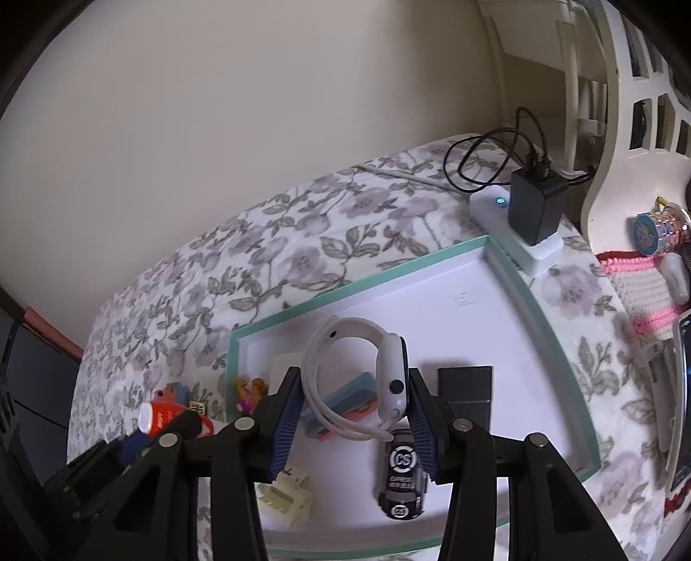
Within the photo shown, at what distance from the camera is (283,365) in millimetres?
231

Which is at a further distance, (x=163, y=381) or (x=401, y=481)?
(x=163, y=381)

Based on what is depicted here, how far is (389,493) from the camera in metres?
0.147

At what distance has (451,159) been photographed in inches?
13.96

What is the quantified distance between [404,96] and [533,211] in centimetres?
34.2

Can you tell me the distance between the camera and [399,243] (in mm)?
296

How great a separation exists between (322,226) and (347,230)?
0.045m

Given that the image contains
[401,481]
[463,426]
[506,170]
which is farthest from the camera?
[506,170]

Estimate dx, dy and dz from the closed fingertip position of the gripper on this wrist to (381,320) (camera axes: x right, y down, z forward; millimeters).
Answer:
(29, -21, 122)

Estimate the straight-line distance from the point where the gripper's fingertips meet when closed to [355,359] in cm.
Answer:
11.1

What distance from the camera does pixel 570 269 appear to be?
0.203 m

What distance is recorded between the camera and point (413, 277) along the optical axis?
25.3cm

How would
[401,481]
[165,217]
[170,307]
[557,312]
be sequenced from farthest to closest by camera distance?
[165,217] > [170,307] > [557,312] > [401,481]

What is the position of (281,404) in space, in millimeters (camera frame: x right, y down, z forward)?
(-25, 37, 91)

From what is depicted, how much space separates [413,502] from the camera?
0.141m

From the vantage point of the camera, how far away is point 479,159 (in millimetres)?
333

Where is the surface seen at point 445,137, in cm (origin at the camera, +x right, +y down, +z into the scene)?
(18.1, -31.9, 41.3)

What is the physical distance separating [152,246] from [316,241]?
50.9cm

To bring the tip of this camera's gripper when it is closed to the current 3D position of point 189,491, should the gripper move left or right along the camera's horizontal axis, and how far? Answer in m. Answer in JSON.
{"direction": "left", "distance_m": 0.050}

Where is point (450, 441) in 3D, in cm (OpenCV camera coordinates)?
(3.1, 4.3, 7.1)

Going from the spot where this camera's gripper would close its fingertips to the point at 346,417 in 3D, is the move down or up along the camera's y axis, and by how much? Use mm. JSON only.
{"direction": "down", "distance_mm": 46}

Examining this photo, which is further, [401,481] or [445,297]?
[445,297]

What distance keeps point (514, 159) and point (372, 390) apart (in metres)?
0.405

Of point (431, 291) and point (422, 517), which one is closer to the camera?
point (422, 517)

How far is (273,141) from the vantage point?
0.402 meters

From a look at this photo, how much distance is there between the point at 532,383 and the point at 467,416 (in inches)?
2.76

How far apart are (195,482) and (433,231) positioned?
0.304 metres
